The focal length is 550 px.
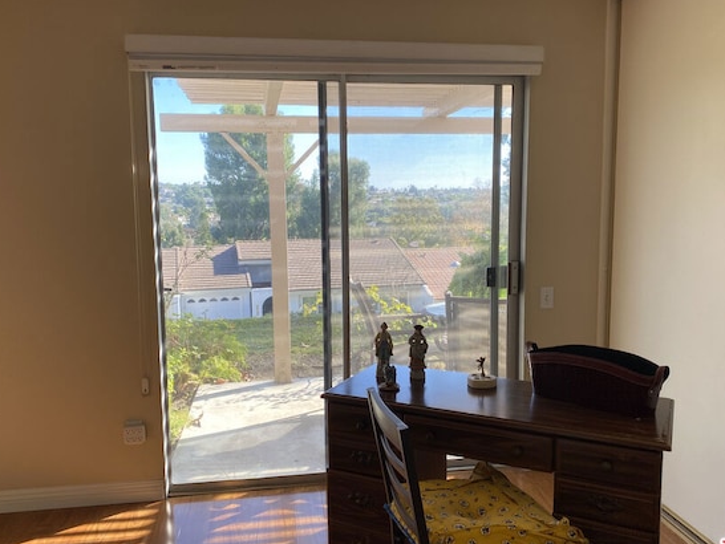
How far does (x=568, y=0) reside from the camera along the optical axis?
2.83 metres

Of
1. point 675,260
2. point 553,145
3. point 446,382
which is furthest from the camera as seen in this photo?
point 553,145

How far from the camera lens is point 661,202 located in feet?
8.36

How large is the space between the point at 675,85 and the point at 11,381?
11.3 ft

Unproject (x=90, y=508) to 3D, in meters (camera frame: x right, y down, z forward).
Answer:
(-1.37, 1.19, 2.76)

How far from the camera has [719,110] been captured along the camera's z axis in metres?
2.22

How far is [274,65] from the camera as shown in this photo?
2.65 meters

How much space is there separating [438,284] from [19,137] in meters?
2.20

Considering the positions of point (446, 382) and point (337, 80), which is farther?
point (337, 80)

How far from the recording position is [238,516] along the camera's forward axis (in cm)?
265

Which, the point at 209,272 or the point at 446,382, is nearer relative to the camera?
the point at 446,382

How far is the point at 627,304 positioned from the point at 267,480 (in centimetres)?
212

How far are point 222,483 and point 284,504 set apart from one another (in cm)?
40

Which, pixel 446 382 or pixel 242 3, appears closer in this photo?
pixel 446 382

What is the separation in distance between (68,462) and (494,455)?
222 cm

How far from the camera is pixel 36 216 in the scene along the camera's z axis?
2624 millimetres

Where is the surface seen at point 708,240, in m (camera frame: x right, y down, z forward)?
(1.45, -0.13, 2.29)

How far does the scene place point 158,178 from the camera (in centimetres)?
275

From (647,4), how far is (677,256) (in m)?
1.22

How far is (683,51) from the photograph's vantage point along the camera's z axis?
2392 mm

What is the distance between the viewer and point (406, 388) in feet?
6.37

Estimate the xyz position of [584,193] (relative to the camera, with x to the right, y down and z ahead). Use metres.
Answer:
(1.20, -0.43, 2.95)

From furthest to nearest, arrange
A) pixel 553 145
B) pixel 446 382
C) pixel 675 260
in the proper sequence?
1. pixel 553 145
2. pixel 675 260
3. pixel 446 382
